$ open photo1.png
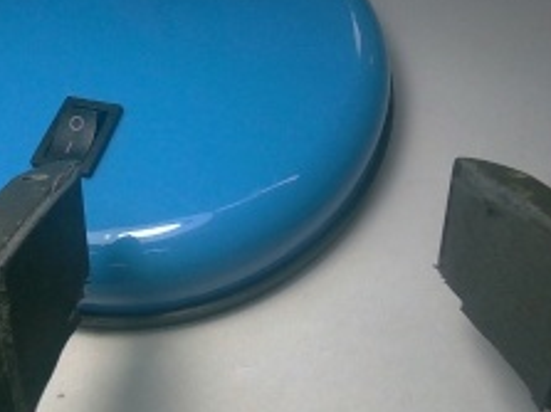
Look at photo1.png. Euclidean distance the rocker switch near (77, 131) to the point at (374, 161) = 77 mm
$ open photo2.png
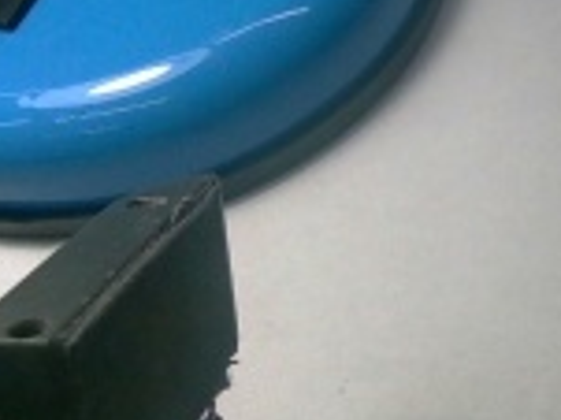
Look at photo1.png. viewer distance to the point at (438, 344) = 125 mm
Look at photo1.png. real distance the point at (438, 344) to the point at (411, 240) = 26 mm
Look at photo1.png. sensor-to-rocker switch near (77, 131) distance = 122 mm
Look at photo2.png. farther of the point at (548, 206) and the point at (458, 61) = the point at (458, 61)
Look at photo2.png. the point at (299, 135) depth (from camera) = 152 mm
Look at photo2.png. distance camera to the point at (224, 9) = 149 mm
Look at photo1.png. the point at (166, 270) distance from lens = 115 mm
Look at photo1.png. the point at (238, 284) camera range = 124 mm
